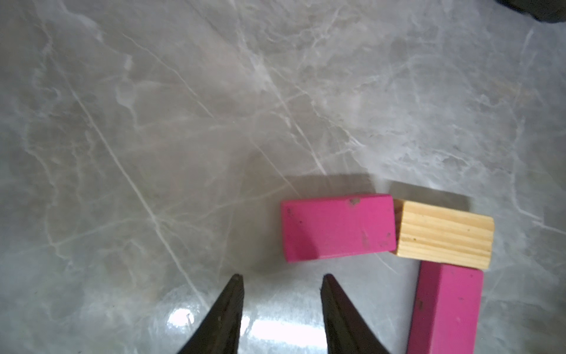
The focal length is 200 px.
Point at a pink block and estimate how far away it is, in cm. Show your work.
Position in the image: (340, 226)
Edge pixels: (282, 232), (394, 223)
Size in the image = √((394 - 282)² + (232 - 223)²) = 112 px
Physical size ≈ 6.1 cm
Distance from the camera = focal length · physical size / size in the image = 200 · 6.1 / 112 = 10.9 cm
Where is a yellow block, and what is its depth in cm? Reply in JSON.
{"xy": [443, 235], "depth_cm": 11.2}
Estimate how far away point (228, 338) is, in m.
0.072
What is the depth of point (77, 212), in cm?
10.1
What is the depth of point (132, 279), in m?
0.104
